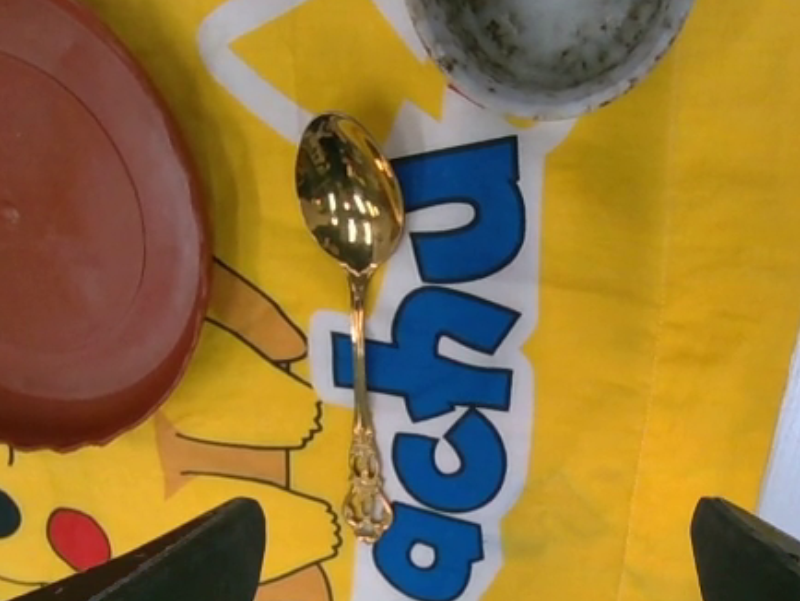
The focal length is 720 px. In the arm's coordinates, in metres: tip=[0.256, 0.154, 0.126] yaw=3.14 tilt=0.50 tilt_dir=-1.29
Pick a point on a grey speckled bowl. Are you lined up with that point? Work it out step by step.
Grey speckled bowl: pixel (541, 39)
Spot straight below the gripper: (529, 347)
Error right in the picture: about 0.002 m
Error up in the picture: about 0.096 m
Picture right, in the arm's axes = (cos(yaw), sin(yaw)) = (cos(3.14), sin(3.14)) = (-1.000, 0.002)
Picture up, in the arm's axes = (-sin(yaw), cos(yaw)) = (-0.002, -1.000)
Move = error right * picture right + error up * picture up = 0.002 * (-1.000, 0.002) + 0.096 * (-0.002, -1.000) = (-0.002, -0.096) m
New position = tip + move = (0.256, 0.154) + (-0.002, -0.096) = (0.254, 0.058) m
Length of the move = sqrt((-0.002)^2 + (-0.096)^2) = 0.096 m
Lined up (within 0.02 m)? 0.096 >= 0.02, so no
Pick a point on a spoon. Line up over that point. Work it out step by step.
Spoon: pixel (349, 190)
Spot straight below the gripper: (529, 347)
Error right in the picture: about -0.053 m
Error up in the picture: about 0.054 m
Picture right, in the arm's axes = (cos(yaw), sin(yaw)) = (cos(3.14), sin(3.14)) = (-1.000, 0.002)
Picture up, in the arm's axes = (-sin(yaw), cos(yaw)) = (-0.002, -1.000)
Move = error right * picture right + error up * picture up = -0.053 * (-1.000, 0.002) + 0.054 * (-0.002, -1.000) = (0.053, -0.054) m
New position = tip + move = (0.256, 0.154) + (0.053, -0.054) = (0.309, 0.100) m
Length of the move = sqrt(0.053^2 + (-0.054)^2) = 0.076 m
Lined up to begin with (within 0.02 m)? 0.076 >= 0.02, so no
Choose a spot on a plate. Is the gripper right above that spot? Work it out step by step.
Plate: pixel (58, 257)
Spot straight below the gripper: (529, 347)
Error right in the picture: about -0.172 m
Error up in the picture: about 0.027 m
Picture right, in the arm's axes = (cos(yaw), sin(yaw)) = (cos(3.14), sin(3.14)) = (-1.000, 0.002)
Picture up, in the arm's axes = (-sin(yaw), cos(yaw)) = (-0.002, -1.000)
Move = error right * picture right + error up * picture up = -0.172 * (-1.000, 0.002) + 0.027 * (-0.002, -1.000) = (0.172, -0.027) m
New position = tip + move = (0.256, 0.154) + (0.172, -0.027) = (0.428, 0.127) m
Length of the move = sqrt(0.172^2 + (-0.027)^2) = 0.174 m
Lined up (within 0.02 m)? 0.174 >= 0.02, so no
